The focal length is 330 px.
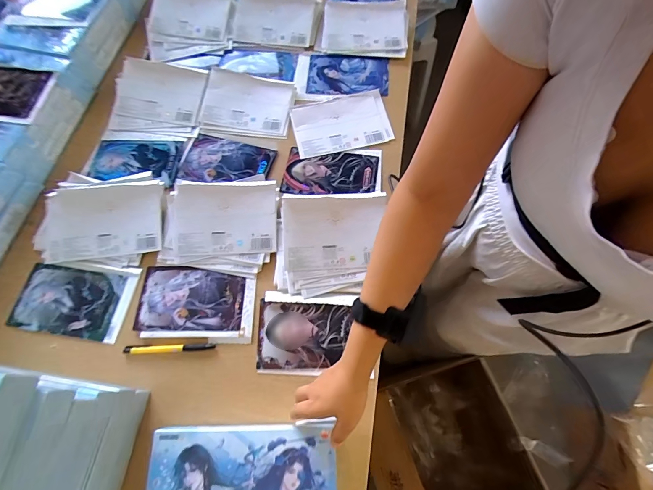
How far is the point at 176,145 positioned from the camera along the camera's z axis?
0.652 meters

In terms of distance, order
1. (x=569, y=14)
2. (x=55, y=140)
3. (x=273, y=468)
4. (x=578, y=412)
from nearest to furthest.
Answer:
(x=569, y=14), (x=273, y=468), (x=55, y=140), (x=578, y=412)

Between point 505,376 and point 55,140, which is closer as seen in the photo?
point 55,140

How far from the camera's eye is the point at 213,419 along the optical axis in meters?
0.475

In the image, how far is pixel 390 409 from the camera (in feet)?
2.446

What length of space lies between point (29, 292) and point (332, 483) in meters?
0.574

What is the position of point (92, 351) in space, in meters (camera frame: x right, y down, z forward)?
(-0.369, 0.167, 0.514)

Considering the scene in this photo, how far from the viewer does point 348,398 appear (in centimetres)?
36.0

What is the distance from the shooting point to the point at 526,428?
3.493ft

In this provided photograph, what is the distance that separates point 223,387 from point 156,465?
4.67 inches

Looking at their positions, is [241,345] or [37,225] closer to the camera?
[241,345]

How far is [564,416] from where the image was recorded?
1055 millimetres

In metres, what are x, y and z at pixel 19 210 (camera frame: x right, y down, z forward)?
(-0.557, -0.062, 0.593)

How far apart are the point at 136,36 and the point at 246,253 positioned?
0.621 m

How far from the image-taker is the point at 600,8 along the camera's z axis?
0.158m

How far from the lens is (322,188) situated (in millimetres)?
599

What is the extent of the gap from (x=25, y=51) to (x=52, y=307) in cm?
52.2

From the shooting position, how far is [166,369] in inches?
19.89

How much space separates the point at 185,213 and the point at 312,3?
56.3 centimetres

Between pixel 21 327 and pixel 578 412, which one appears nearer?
pixel 21 327

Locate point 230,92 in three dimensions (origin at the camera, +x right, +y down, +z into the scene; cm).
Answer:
(-19.6, -31.1, 66.6)

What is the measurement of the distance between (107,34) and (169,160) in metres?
0.353

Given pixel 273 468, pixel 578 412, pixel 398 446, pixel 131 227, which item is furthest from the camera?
pixel 578 412
